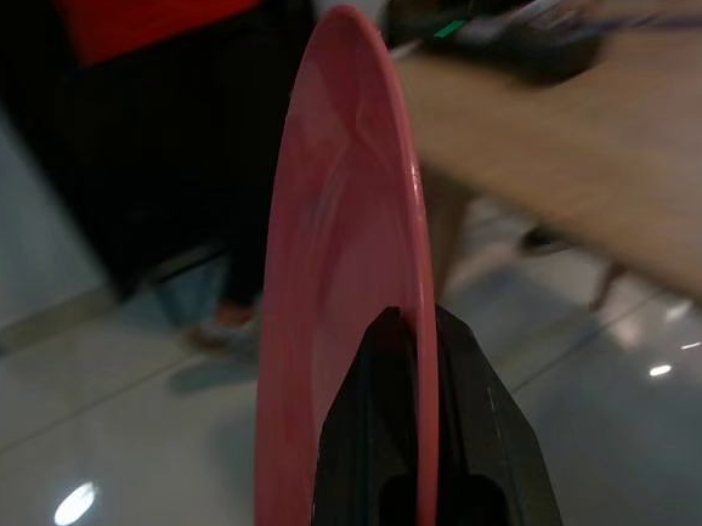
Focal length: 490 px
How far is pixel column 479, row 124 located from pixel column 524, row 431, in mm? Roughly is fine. about 316 millimeters
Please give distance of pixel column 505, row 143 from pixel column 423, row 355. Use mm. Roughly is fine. about 283 millimeters
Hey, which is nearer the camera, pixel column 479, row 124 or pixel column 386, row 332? pixel column 386, row 332
